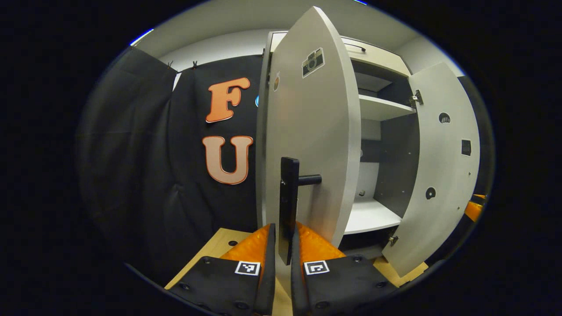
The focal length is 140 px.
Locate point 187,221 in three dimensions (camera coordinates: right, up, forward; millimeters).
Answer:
(-625, -471, 705)

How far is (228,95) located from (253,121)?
257 millimetres

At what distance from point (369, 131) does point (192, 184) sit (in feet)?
3.420

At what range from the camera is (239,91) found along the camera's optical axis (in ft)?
2.347

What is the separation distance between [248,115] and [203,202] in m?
0.692

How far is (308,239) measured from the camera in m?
0.096

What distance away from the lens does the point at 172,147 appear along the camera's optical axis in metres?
0.681

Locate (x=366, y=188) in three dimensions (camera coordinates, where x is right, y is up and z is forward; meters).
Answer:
(0.392, -0.147, 0.544)

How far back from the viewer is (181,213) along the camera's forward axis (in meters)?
0.688

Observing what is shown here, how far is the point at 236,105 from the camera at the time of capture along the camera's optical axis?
2.371 feet

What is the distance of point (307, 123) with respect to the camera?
136 mm

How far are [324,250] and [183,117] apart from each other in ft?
3.231

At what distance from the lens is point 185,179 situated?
73.3cm

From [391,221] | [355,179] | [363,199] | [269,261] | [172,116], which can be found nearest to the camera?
[269,261]

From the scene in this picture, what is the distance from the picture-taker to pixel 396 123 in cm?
37.7

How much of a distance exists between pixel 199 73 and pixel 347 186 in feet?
3.769

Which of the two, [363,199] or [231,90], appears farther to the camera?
[231,90]

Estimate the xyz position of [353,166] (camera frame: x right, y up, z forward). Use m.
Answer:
(0.051, -0.006, 0.089)

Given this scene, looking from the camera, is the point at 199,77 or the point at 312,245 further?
the point at 199,77

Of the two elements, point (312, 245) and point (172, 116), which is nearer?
point (312, 245)

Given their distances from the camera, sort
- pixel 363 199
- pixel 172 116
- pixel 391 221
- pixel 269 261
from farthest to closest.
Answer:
pixel 172 116 > pixel 363 199 > pixel 391 221 > pixel 269 261

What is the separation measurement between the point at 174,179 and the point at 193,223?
35.5cm

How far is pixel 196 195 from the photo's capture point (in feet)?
2.530
